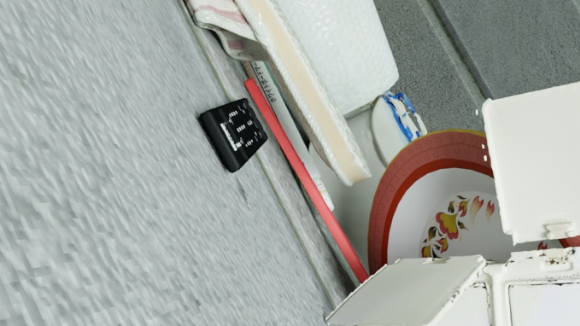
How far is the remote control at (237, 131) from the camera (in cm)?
41.7
